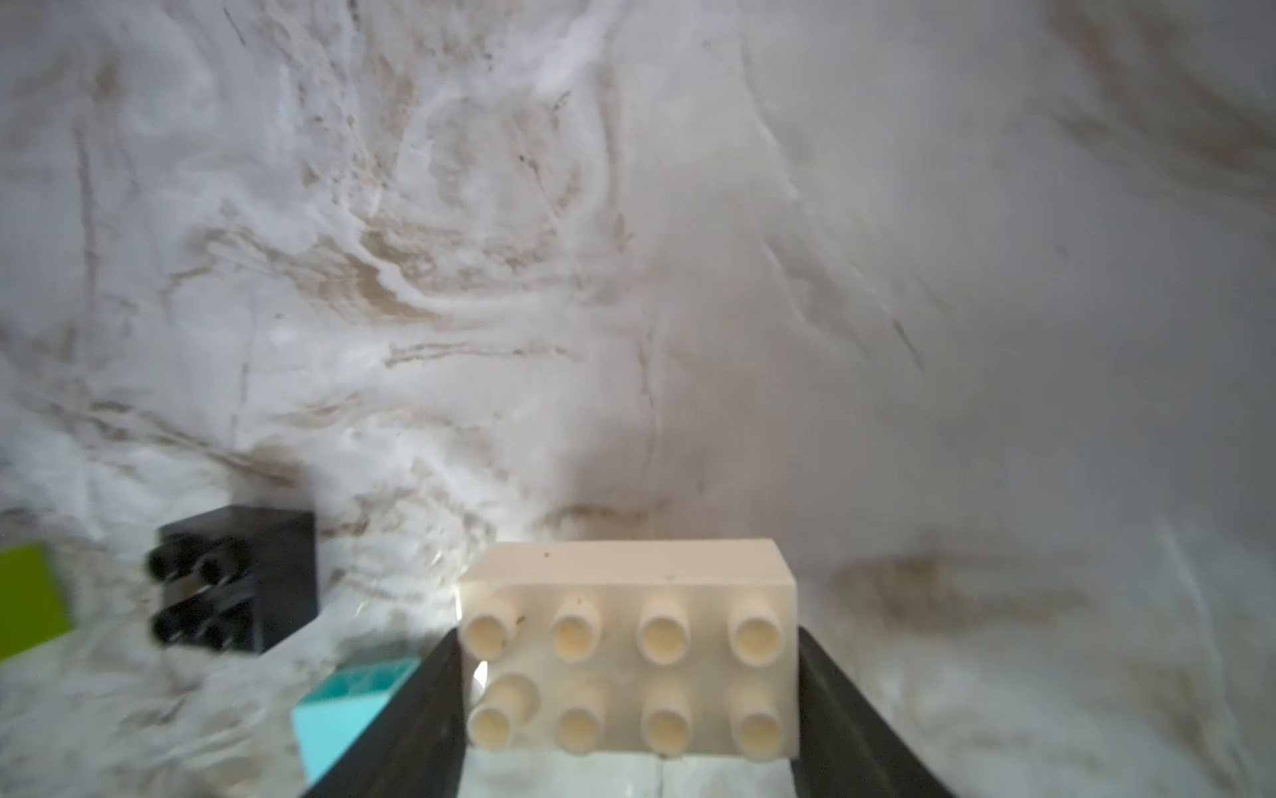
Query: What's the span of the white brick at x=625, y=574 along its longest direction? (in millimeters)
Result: Around 60 mm, longest side.
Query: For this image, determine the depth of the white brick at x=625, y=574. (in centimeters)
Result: The camera is 8.4 cm from the white brick at x=625, y=574.
